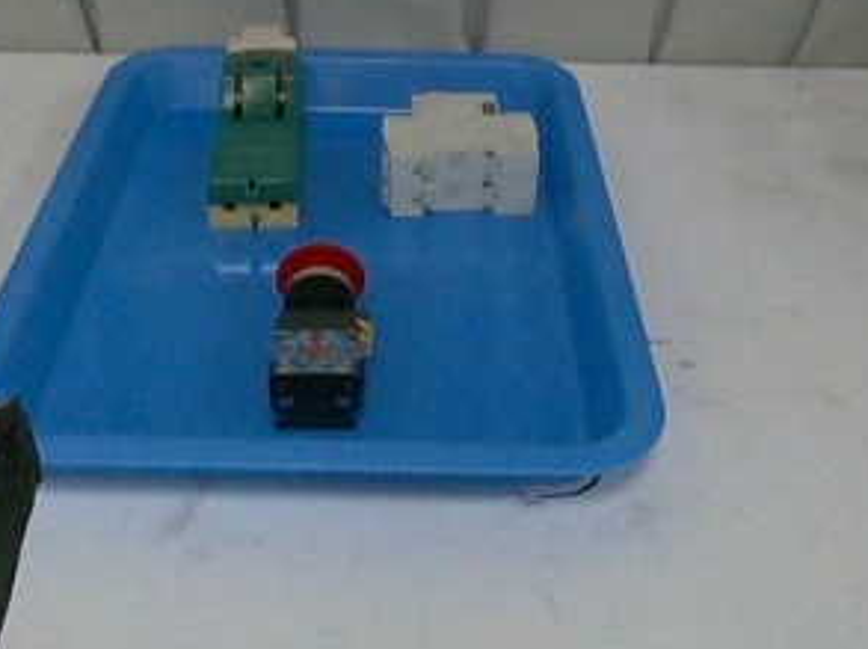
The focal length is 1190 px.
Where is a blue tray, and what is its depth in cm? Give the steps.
Pixel: (128, 327)
Opposite edges: (20, 256), (627, 273)
Size in pixels = sqrt((627 - 20)^2 + (273 - 256)^2) = 607 px
True size: about 25.7 cm
Distance = focal length * true size / size in pixels = 1190 * 25.7 / 607 = 50.4 cm
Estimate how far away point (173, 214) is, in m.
0.586
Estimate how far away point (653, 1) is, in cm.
70.5
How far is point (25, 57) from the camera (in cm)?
73.1
